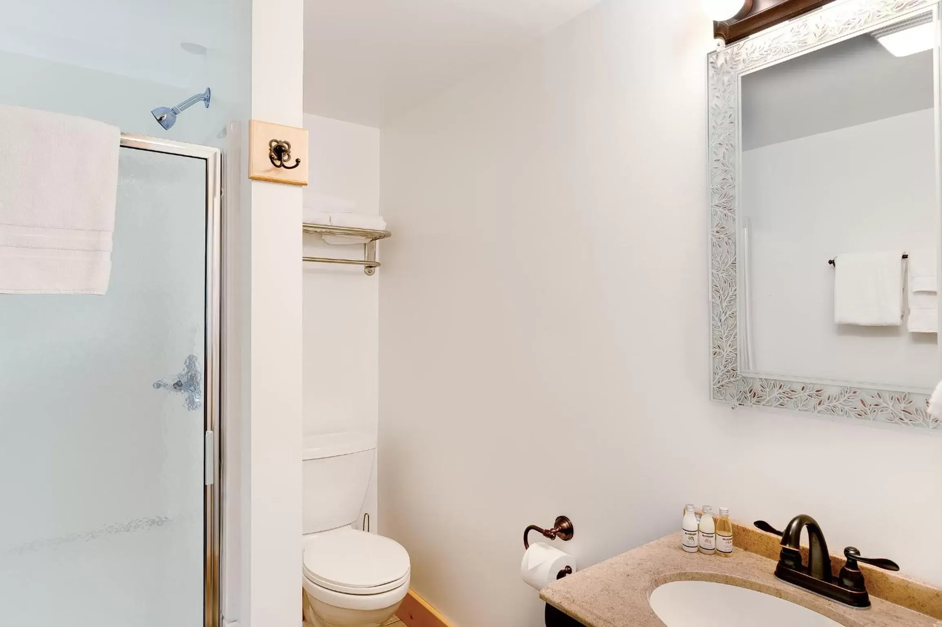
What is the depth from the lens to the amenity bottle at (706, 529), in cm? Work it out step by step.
Edge pixels: (706, 505), (707, 554)
Physical size across the view ~ 11.5 cm
Apparent size = sqrt((707 - 706)**2 + (554 - 505)**2) = 49 px
Focal length ~ 570 px
Distance from the camera = focal length * physical size / apparent size = 570 * 11.5 / 49 = 133.8 cm
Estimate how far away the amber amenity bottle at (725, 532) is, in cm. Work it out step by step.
Edge pixels: (723, 507), (724, 556)
Physical size across the view ~ 11.3 cm
Apparent size = sqrt((724 - 723)**2 + (556 - 507)**2) = 49 px
Distance from the camera = focal length * physical size / apparent size = 570 * 11.3 / 49 = 131.4 cm
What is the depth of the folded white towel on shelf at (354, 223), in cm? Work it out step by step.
Edge pixels: (329, 224), (386, 224)
Physical size across the view ~ 26.5 cm
Apparent size = 386 - 329 = 57 px
Distance from the camera = focal length * physical size / apparent size = 570 * 26.5 / 57 = 265.0 cm
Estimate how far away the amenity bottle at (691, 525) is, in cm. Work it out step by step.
Edge pixels: (690, 504), (690, 552)
Physical size across the view ~ 11.5 cm
Apparent size = 552 - 504 = 48 px
Distance from the camera = focal length * physical size / apparent size = 570 * 11.5 / 48 = 136.6 cm
